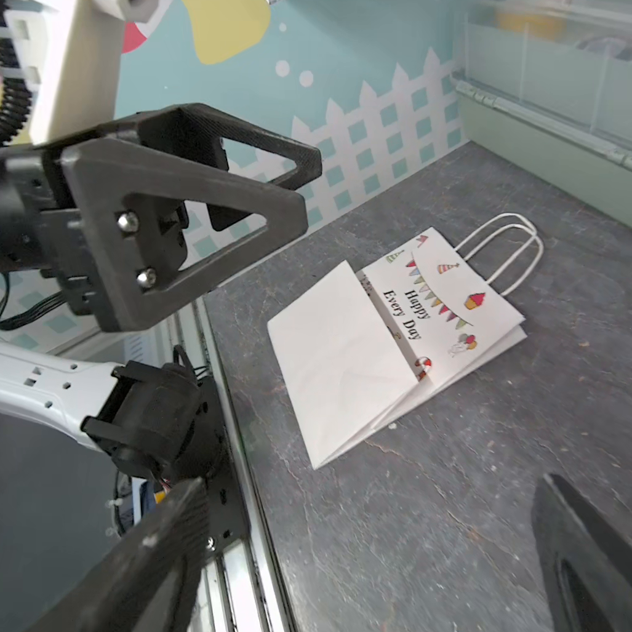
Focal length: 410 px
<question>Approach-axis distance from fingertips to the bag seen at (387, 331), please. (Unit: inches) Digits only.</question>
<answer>13.4</answer>
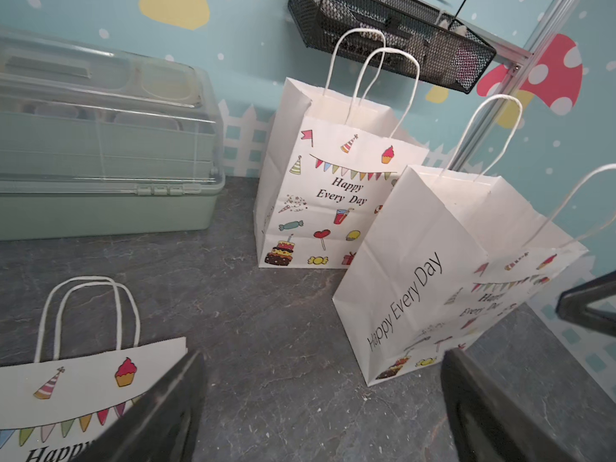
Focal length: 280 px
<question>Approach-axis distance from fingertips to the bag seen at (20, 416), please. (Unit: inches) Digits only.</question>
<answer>3.8</answer>
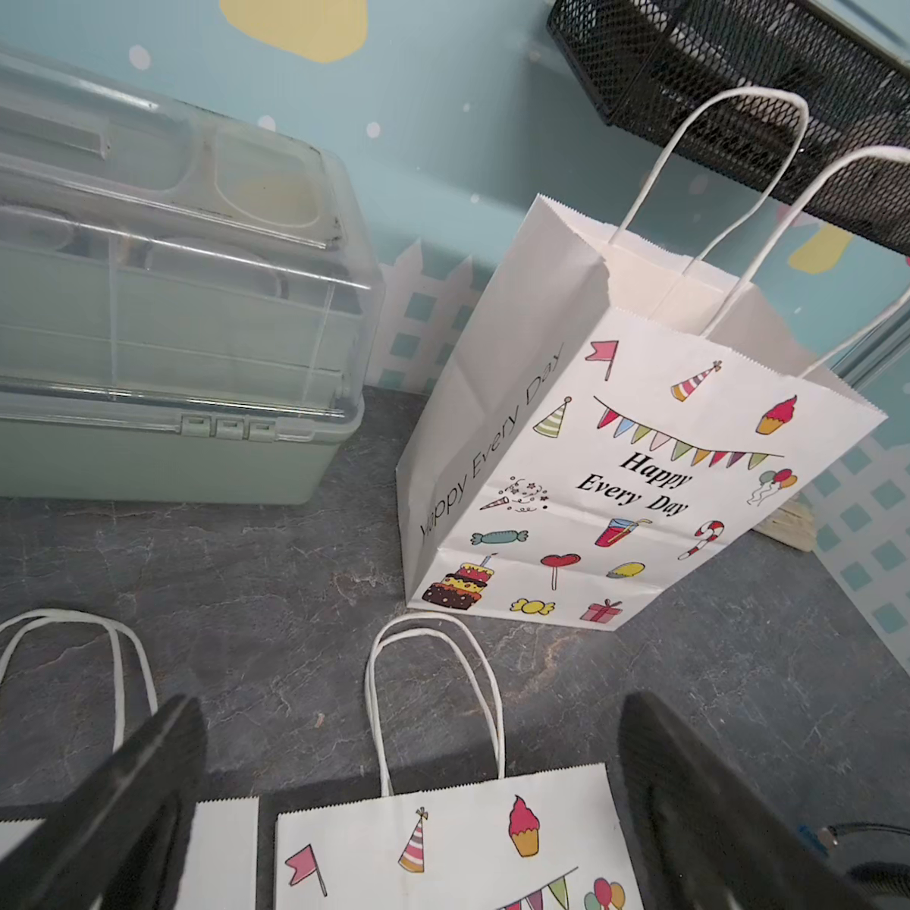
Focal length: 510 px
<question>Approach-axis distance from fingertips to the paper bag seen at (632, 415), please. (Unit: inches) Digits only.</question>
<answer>8.0</answer>
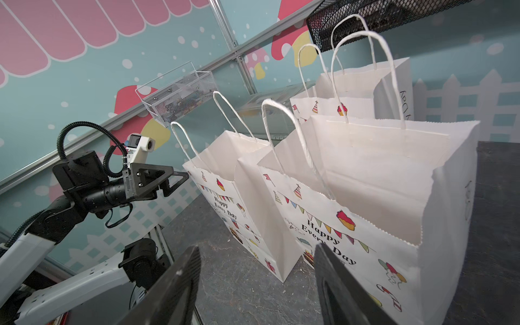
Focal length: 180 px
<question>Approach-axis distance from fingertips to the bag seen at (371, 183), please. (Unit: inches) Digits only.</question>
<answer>8.0</answer>
